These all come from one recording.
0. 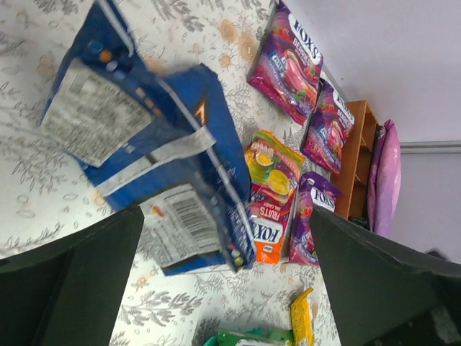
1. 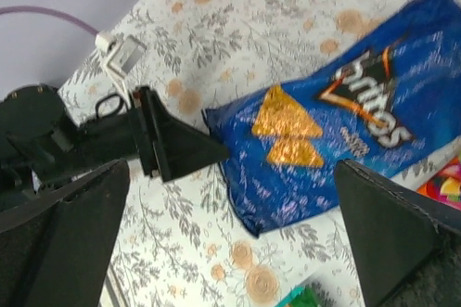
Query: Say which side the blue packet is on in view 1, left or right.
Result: Right.
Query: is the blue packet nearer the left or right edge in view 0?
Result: Left.
